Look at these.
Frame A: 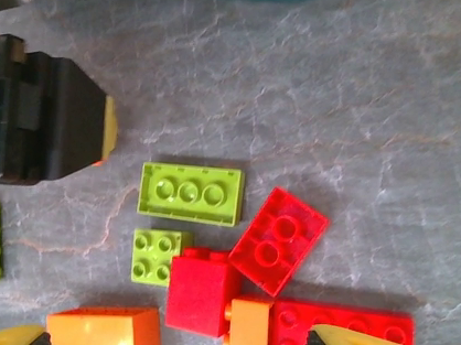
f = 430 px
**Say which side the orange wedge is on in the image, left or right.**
left

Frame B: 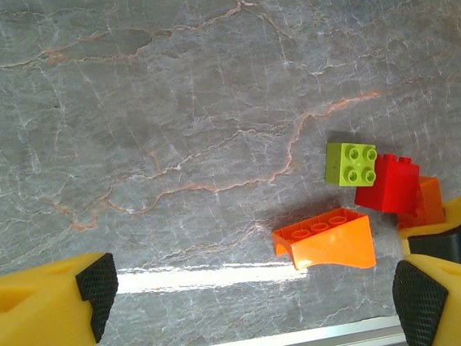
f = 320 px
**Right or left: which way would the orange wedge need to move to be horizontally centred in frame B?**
left

